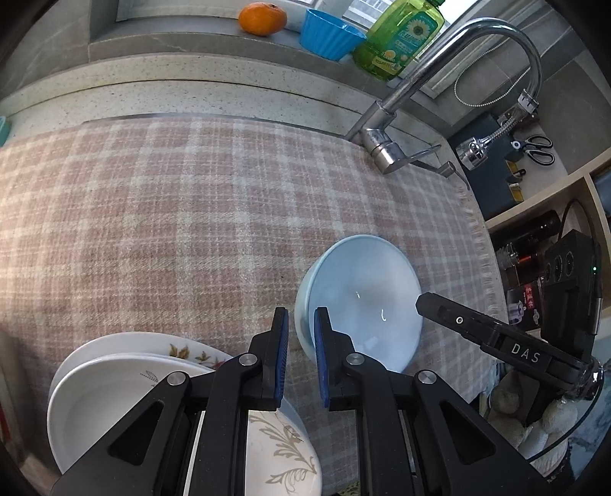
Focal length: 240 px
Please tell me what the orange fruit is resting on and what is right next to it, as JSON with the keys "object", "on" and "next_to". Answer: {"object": "orange fruit", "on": "window ledge", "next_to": "blue fluted cup"}
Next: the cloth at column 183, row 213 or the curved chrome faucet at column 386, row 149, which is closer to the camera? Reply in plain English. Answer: Of the cloth at column 183, row 213 and the curved chrome faucet at column 386, row 149, the shallower in depth is the cloth.
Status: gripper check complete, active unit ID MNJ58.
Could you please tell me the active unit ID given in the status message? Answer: MNJ58
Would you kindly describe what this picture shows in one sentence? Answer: A black gripper is held over a plaid cloth with white dishes and a pale bowl on it, while a faucet, a bottle of green liquid and a piece of fruit are visible near the window.
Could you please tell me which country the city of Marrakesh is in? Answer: Morocco
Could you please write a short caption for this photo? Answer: A robotic gripper reaches toward dishes on a checked cloth beside a kitchen faucet.
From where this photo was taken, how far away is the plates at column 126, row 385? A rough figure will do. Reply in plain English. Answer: The depth of the plates at column 126, row 385 is 10 cm.
